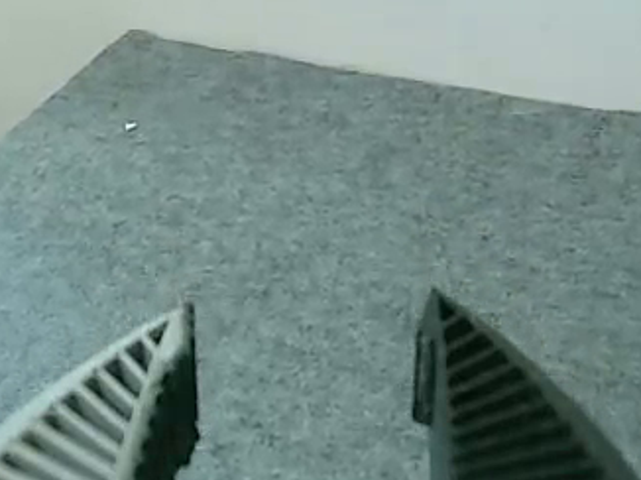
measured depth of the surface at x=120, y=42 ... 639 mm
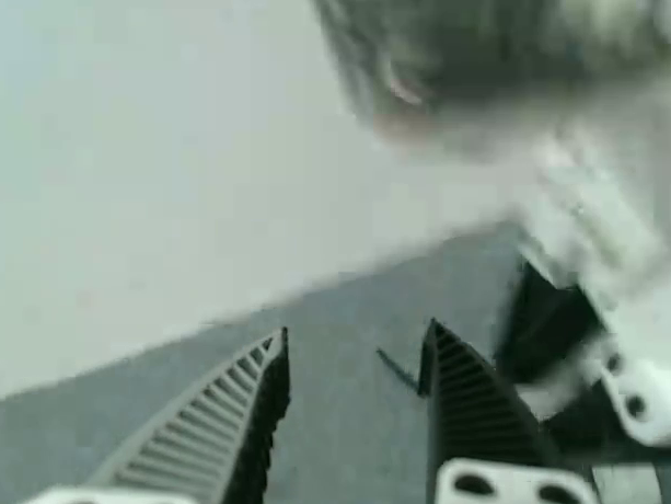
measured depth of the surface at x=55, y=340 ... 452 mm
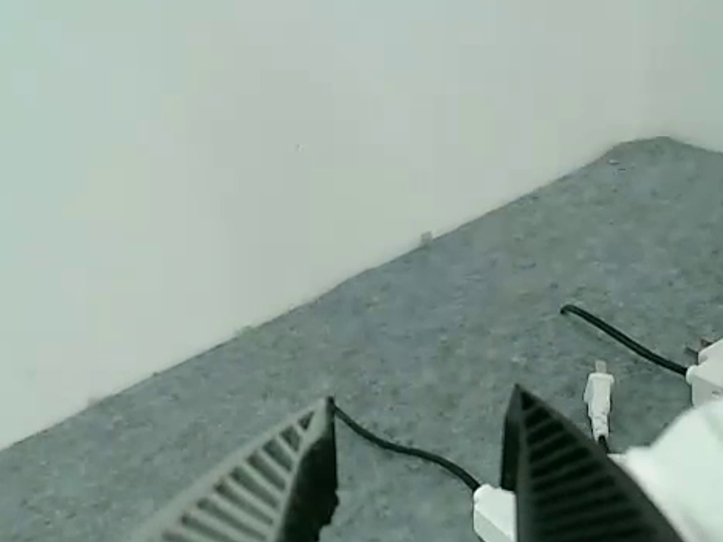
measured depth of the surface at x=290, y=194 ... 573 mm
